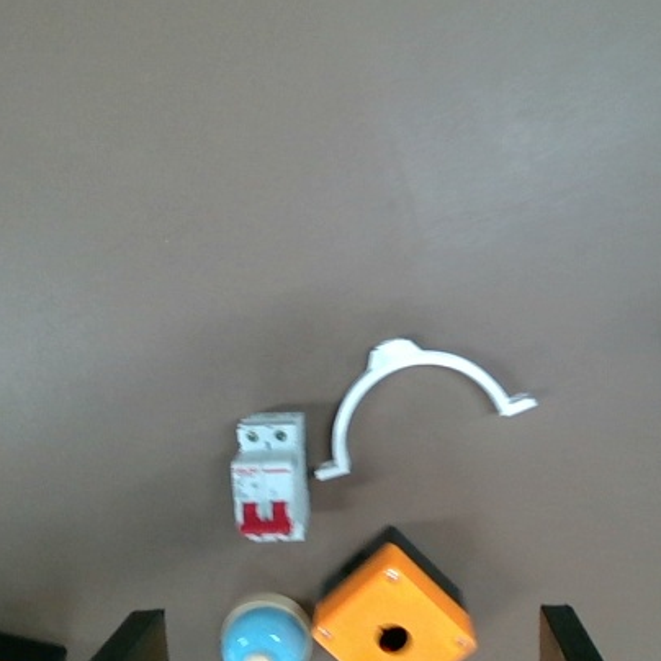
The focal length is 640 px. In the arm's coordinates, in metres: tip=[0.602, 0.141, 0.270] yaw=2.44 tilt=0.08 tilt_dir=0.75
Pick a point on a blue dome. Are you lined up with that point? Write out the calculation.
Blue dome: at (264, 643)
Going straight down, the gripper lands at: (378, 399)
Gap right in the image ≈ -0.081 m
Gap up in the image ≈ -0.165 m
Image right, in the arm's axes = (cos(yaw), sin(yaw)) = (cos(2.44), sin(2.44)) = (-0.764, 0.645)
Image up, in the arm's axes = (-sin(yaw), cos(yaw)) = (-0.645, -0.764)
Move = gap right · image right + gap up · image up = -0.081 · (-0.764, 0.645) + (-0.165) · (-0.645, -0.764) = (0.168, 0.074) m
Target = tip + move = (0.602, 0.141) + (0.168, 0.074) = (0.770, 0.215) m
Distance to move = √(0.168² + 0.074²) = 0.184 m
Lined up (within 0.02 m)? 0.184 ≥ 0.02, so no
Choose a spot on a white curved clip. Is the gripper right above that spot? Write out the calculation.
White curved clip: at (395, 355)
Going straight down, the gripper lands at: (378, 399)
Gap right in the image ≈ 0.011 m
Gap up in the image ≈ 0.032 m
Image right, in the arm's axes = (cos(yaw), sin(yaw)) = (cos(2.44), sin(2.44)) = (-0.764, 0.645)
Image up, in the arm's axes = (-sin(yaw), cos(yaw)) = (-0.645, -0.764)
Move = gap right · image right + gap up · image up = 0.011 · (-0.764, 0.645) + 0.032 · (-0.645, -0.764) = (-0.029, -0.017) m
Target = tip + move = (0.602, 0.141) + (-0.029, -0.017) = (0.573, 0.124) m
Distance to move = √((-0.029)² + (-0.017)²) = 0.034 m
Lined up (within 0.02 m)? 0.034 ≥ 0.02, so no
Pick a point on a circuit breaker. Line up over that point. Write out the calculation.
Circuit breaker: at (272, 475)
Going straight down, the gripper lands at: (378, 399)
Gap right in the image ≈ -0.062 m
Gap up in the image ≈ -0.033 m
Image right, in the arm's axes = (cos(yaw), sin(yaw)) = (cos(2.44), sin(2.44)) = (-0.764, 0.645)
Image up, in the arm's axes = (-sin(yaw), cos(yaw)) = (-0.645, -0.764)
Move = gap right · image right + gap up · image up = -0.062 · (-0.764, 0.645) + (-0.033) · (-0.645, -0.764) = (0.069, -0.015) m
Target = tip + move = (0.602, 0.141) + (0.069, -0.015) = (0.671, 0.126) m
Distance to move = √(0.069² + (-0.015)²) = 0.071 m
Lined up to begin with (within 0.02 m)? 0.071 ≥ 0.02, so no
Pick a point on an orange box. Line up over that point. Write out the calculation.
Orange box: at (395, 622)
Going straight down, the gripper lands at: (378, 399)
Gap right in the image ≈ 0.009 m
Gap up in the image ≈ -0.132 m
Image right, in the arm's axes = (cos(yaw), sin(yaw)) = (cos(2.44), sin(2.44)) = (-0.764, 0.645)
Image up, in the arm's axes = (-sin(yaw), cos(yaw)) = (-0.645, -0.764)
Move = gap right · image right + gap up · image up = 0.009 · (-0.764, 0.645) + (-0.132) · (-0.645, -0.764) = (0.078, 0.107) m
Target = tip + move = (0.602, 0.141) + (0.078, 0.107) = (0.680, 0.248) m
Distance to move = √(0.078² + 0.107²) = 0.132 m
Lined up to begin with (within 0.02 m)? 0.132 ≥ 0.02, so no
